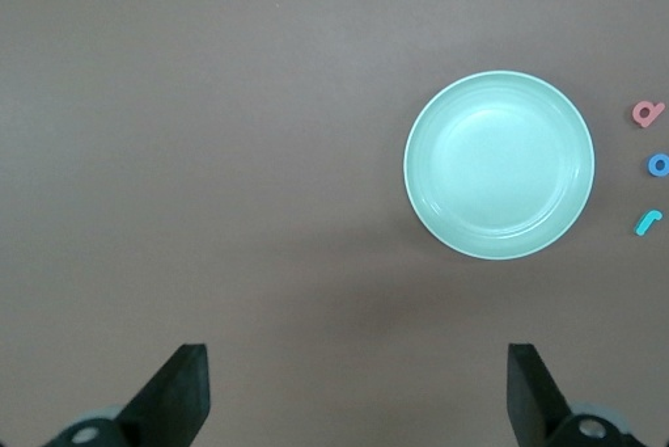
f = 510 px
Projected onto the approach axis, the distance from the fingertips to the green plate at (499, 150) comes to 38.6 centimeters.
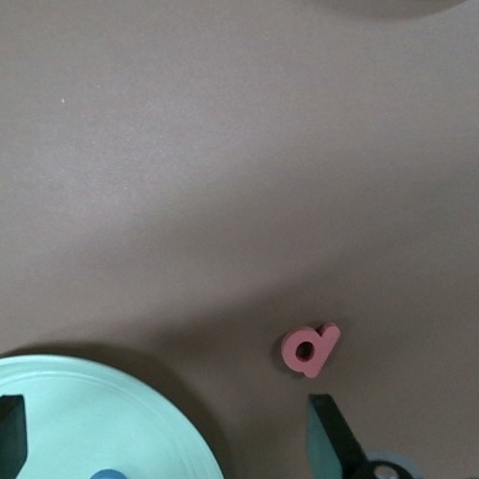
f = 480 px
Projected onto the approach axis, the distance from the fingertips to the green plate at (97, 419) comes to 9.4 centimeters.
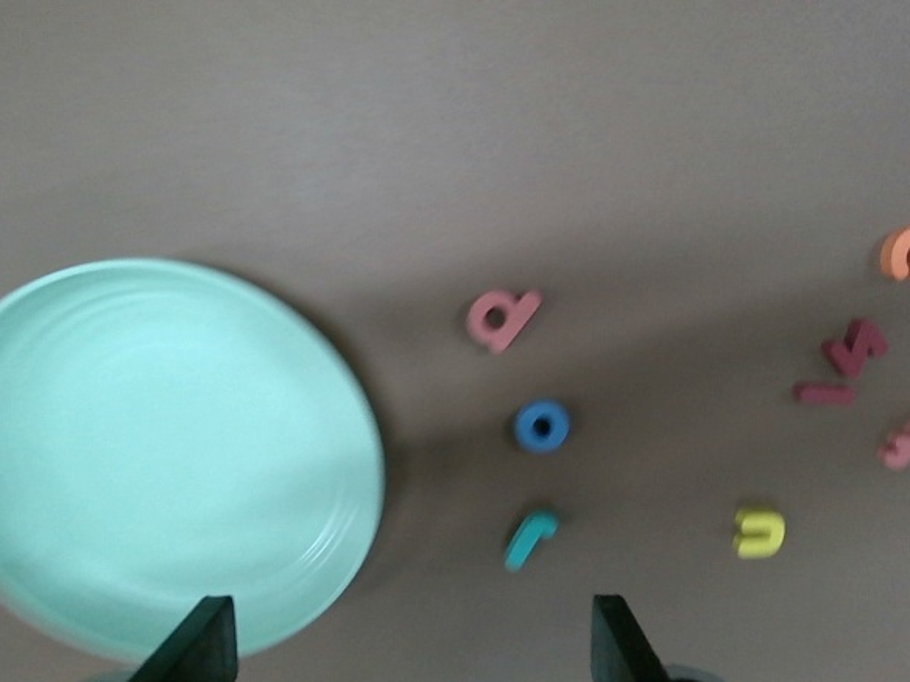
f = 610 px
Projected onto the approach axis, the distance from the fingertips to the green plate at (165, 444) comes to 12.6 centimeters.
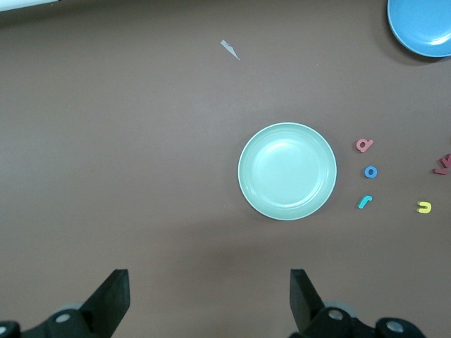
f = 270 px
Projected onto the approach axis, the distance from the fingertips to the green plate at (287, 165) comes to 40.7 centimeters.
